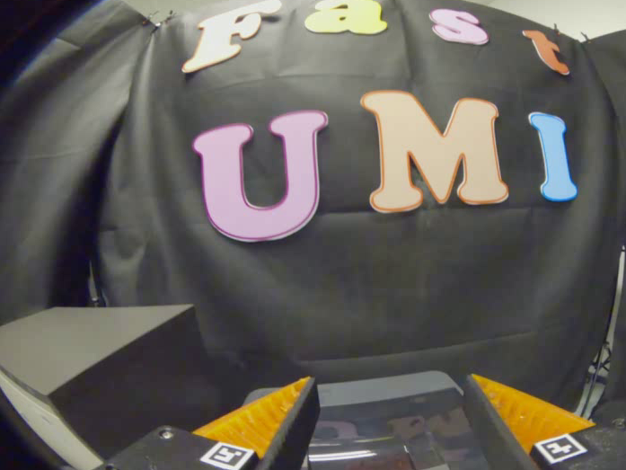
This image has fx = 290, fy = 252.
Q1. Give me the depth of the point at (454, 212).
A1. ~579 mm

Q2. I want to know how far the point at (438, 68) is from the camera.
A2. ~579 mm

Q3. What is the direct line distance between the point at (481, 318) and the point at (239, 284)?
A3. ~563 mm

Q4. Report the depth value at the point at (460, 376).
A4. ~579 mm

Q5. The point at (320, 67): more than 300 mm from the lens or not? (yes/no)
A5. yes

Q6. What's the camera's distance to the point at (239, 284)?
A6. ~617 mm

